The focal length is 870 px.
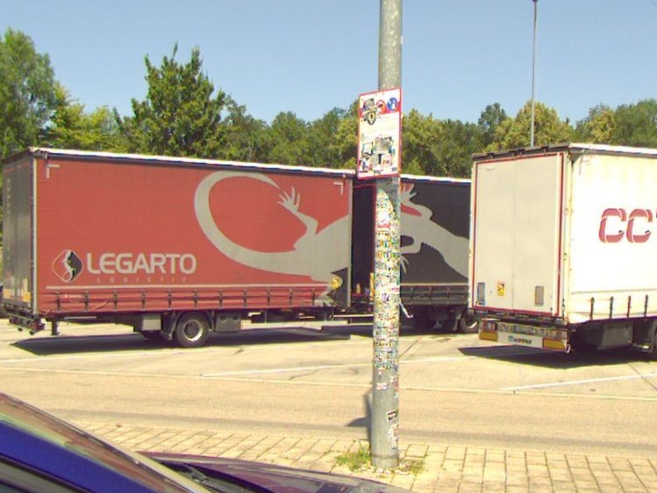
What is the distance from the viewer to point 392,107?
6.53 m

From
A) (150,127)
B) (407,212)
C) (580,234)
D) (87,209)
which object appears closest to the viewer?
(580,234)

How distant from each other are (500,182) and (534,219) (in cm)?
118

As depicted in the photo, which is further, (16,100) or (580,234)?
(16,100)

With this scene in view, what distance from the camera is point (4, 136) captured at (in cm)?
3962

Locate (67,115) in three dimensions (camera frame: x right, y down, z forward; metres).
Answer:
(-12.88, -6.14, 42.22)

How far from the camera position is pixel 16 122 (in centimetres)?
4014

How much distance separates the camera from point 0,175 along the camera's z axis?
61.2 ft

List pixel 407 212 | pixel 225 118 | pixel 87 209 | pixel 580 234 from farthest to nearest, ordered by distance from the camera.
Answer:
pixel 225 118, pixel 407 212, pixel 87 209, pixel 580 234

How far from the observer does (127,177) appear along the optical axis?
18.1 meters

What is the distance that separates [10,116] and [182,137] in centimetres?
833

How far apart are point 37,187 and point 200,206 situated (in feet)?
11.8

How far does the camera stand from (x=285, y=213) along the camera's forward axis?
66.7 feet

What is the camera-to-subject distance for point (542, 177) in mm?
16451

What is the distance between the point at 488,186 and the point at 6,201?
10.00 meters

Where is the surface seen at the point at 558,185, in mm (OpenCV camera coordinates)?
(4166, -1054, 16223)

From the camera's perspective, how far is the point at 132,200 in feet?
59.6

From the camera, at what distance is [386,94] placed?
6555 mm

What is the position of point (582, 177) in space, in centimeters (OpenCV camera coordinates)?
(465, -121, 1644)

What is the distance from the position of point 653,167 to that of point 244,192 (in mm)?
8539

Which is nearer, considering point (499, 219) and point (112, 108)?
point (499, 219)

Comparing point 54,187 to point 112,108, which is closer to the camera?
point 54,187

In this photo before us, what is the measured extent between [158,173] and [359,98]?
1245cm
